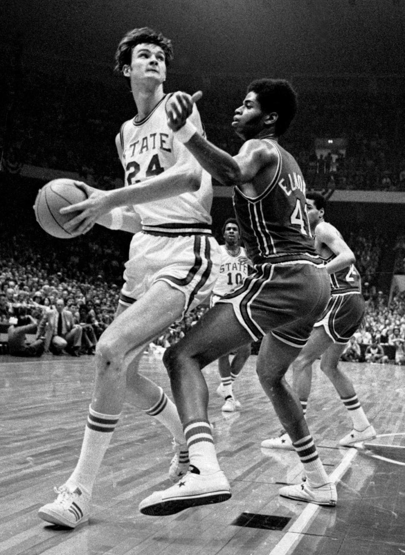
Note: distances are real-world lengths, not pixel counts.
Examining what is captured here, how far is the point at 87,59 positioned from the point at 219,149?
29.9m

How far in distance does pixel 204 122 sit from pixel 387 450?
27.4 m

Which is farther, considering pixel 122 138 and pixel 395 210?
pixel 395 210

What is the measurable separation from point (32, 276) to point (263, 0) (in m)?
13.6

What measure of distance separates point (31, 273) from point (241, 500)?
18.4 meters

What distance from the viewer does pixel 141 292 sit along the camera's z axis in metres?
3.29

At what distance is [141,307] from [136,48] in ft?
4.89

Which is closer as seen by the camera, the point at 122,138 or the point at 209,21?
the point at 122,138

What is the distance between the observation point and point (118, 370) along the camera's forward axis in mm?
2736

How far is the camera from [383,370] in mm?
16609

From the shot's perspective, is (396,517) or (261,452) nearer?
(396,517)

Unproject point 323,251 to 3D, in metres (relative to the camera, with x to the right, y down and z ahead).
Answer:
(1.01, -0.22, 5.31)

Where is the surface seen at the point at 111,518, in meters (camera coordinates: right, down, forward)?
(-0.41, 1.10, 2.90)

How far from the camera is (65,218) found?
2.77 m

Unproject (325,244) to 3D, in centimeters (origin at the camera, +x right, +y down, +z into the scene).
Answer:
(102, -28, 533)

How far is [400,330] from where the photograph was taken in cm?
2170

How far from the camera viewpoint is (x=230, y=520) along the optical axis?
2.99m

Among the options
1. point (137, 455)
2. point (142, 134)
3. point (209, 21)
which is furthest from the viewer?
point (209, 21)

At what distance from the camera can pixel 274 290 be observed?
9.79 ft

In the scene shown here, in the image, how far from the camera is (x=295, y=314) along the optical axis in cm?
299

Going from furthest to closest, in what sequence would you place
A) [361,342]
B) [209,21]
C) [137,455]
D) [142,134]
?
[209,21]
[361,342]
[137,455]
[142,134]

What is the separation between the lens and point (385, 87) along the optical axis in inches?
1291

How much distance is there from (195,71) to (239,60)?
2488 millimetres
